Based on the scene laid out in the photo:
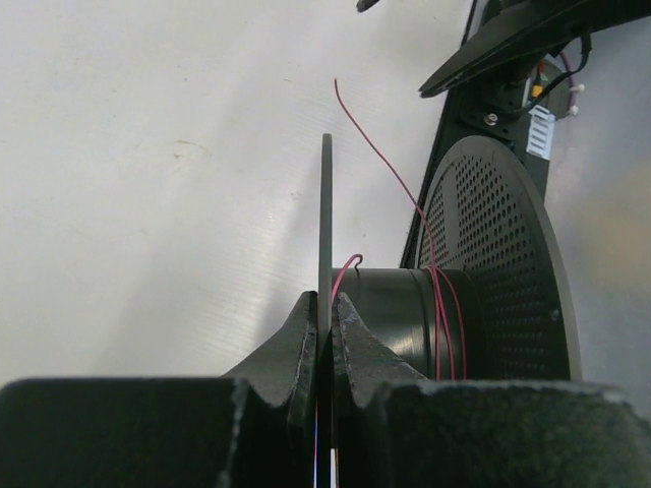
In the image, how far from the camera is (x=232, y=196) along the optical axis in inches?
16.28

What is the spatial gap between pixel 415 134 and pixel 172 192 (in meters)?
0.26

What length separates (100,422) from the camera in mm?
32

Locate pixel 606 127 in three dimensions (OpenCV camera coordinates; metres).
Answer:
(0.347, -0.144, 0.534)

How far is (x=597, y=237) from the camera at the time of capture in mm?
482

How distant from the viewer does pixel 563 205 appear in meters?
0.49

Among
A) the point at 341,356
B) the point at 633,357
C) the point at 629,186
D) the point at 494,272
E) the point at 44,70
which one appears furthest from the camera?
the point at 629,186

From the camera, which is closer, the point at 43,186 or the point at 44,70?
the point at 43,186

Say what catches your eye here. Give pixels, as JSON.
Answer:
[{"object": "cable", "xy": [375, 153]}]

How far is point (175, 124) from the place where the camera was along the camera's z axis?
42.4 centimetres

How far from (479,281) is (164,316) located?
0.925 ft

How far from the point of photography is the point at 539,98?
510 mm

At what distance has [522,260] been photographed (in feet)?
0.46

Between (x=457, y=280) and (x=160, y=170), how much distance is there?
316 mm

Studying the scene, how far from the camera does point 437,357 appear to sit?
0.544 feet

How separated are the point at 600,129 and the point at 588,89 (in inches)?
2.25

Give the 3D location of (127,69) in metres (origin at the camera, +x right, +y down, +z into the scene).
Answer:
(-0.192, -0.169, 0.431)

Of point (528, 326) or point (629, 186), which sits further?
point (629, 186)
